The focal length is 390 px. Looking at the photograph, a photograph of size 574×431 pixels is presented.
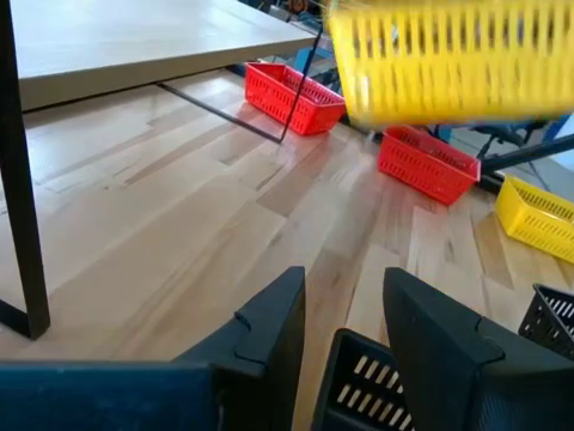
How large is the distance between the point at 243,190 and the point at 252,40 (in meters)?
0.15

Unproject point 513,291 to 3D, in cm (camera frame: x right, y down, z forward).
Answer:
(25.8, 8.7, 42.0)

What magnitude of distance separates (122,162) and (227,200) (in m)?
0.11

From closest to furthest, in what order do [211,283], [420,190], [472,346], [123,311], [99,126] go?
[472,346] < [123,311] < [211,283] < [99,126] < [420,190]

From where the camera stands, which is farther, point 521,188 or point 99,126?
point 521,188

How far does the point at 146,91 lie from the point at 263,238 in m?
0.31

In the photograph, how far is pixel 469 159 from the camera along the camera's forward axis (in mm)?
605

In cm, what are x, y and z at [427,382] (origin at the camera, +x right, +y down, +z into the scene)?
(2.8, 3.4, 7.5)

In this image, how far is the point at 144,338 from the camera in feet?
0.79

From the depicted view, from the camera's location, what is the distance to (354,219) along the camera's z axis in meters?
0.44

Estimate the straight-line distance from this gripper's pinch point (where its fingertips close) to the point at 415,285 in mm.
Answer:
22

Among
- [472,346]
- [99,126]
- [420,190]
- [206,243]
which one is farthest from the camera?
[420,190]

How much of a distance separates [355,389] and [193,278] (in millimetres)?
139

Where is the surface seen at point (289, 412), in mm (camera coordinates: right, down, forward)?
(1, 41, 79)

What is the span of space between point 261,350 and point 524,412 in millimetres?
38

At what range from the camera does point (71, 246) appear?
28.0cm

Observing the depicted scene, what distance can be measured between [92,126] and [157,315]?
0.844 feet

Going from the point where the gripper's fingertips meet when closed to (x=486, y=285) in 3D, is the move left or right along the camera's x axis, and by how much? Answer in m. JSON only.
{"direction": "right", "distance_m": 0.203}

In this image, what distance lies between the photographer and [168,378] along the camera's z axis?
0.115ft

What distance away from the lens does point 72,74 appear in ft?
0.52

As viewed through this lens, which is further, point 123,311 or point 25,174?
point 123,311

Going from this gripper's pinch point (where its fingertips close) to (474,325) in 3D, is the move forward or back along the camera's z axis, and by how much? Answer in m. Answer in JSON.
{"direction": "back", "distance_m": 0.039}

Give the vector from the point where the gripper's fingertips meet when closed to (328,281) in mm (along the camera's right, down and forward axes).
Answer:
(18, 38, 226)

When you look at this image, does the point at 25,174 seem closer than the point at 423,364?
No

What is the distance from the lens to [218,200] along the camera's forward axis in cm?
38.3

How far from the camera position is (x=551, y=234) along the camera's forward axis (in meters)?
0.52

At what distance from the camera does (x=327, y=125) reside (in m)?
0.63
